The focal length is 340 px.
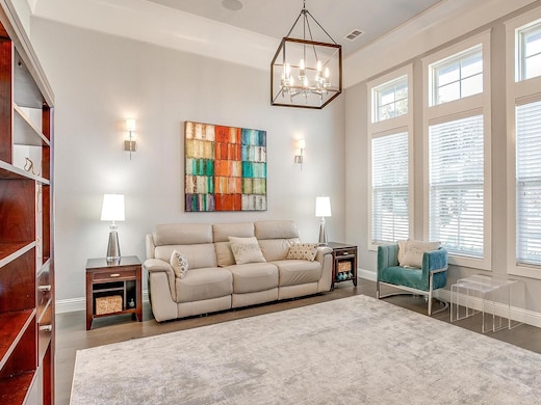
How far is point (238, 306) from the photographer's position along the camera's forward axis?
13.6ft

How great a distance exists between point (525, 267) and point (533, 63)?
2216mm

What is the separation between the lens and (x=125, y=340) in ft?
10.9

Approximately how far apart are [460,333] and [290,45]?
4.64 m

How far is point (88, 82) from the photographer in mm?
4337

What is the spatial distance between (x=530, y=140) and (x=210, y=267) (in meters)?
3.97

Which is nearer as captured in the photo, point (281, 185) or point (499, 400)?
point (499, 400)

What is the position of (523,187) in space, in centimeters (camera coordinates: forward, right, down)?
(362, 279, -17)

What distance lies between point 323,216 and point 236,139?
182 centimetres

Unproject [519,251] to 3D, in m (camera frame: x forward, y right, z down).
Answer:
(3.65, 2.76, 0.55)

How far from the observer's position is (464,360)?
106 inches

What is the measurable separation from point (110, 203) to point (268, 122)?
2627 millimetres

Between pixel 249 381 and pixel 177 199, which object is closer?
pixel 249 381

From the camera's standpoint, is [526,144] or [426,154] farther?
[426,154]

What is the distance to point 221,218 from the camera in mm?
5103

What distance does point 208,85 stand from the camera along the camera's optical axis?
502 centimetres

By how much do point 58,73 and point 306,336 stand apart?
4.09 metres

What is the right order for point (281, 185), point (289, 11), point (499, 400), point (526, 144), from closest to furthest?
1. point (499, 400)
2. point (526, 144)
3. point (289, 11)
4. point (281, 185)

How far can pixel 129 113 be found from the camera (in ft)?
14.9

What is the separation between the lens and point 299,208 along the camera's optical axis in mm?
5754

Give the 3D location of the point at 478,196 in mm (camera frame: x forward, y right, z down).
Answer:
(4085, 2555, -70)

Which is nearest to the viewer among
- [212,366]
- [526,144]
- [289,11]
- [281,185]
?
[212,366]

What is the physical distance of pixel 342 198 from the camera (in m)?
6.22
